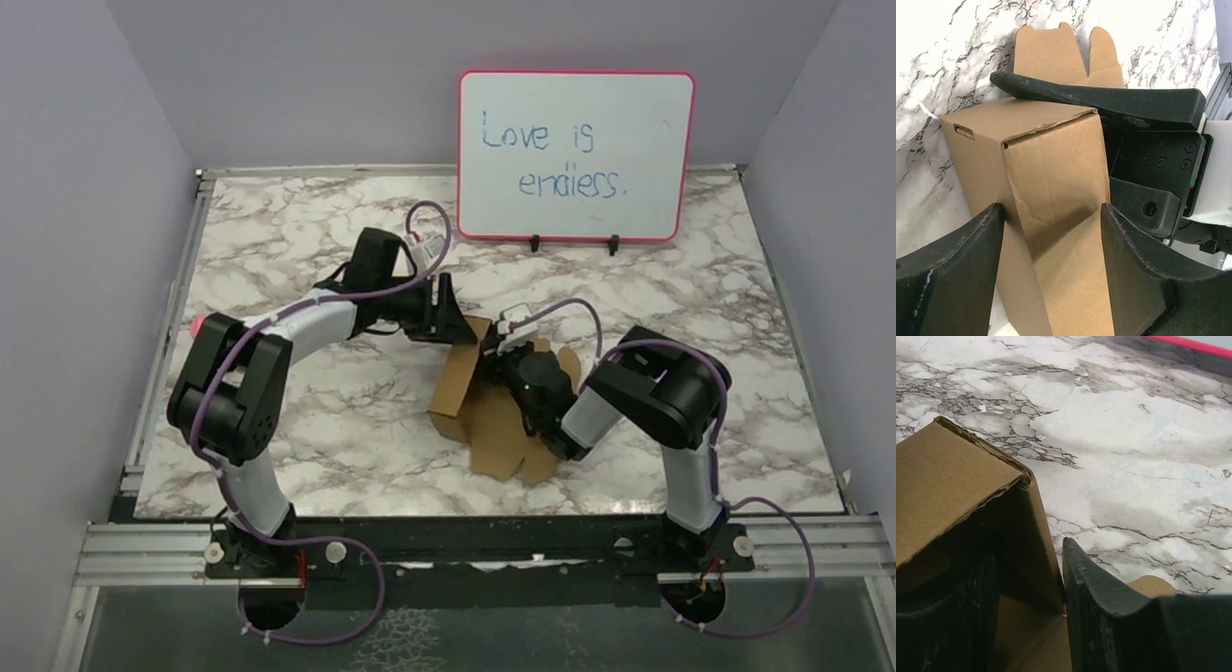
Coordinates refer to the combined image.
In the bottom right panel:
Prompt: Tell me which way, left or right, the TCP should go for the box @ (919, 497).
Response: My answer: left.

